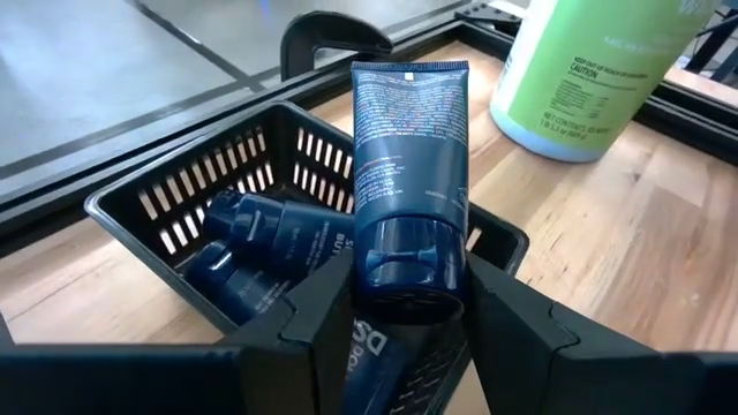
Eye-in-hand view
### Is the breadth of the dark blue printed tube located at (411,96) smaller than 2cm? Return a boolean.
false

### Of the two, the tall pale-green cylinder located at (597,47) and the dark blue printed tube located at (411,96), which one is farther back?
The tall pale-green cylinder lies farther out.

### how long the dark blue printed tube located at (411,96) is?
It's about 7.2cm long.

